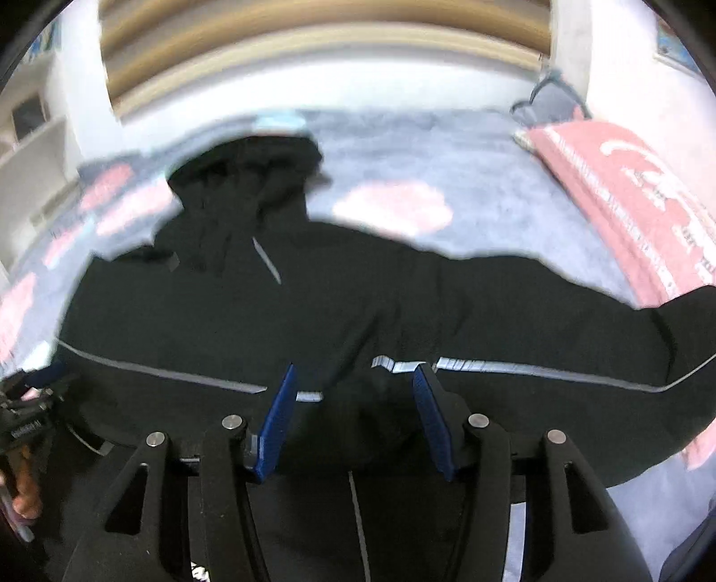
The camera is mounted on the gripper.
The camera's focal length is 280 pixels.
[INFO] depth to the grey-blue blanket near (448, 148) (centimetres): 50
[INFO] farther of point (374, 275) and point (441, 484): point (374, 275)
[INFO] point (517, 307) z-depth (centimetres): 22
